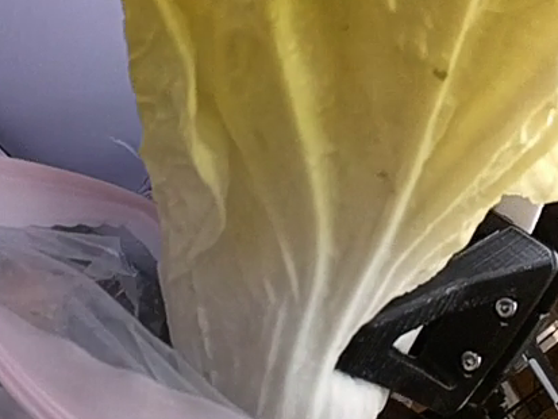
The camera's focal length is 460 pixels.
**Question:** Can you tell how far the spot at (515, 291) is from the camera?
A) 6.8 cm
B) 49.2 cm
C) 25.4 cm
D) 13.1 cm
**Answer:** D

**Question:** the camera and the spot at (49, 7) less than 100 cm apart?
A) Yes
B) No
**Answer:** A

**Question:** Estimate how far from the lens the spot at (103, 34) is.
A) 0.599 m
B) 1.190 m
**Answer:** A

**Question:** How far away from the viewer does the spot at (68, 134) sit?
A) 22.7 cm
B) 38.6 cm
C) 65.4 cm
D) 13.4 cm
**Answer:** C

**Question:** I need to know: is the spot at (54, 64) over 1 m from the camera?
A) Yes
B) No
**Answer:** B

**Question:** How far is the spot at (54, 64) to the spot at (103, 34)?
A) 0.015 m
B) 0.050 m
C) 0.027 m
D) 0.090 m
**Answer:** D

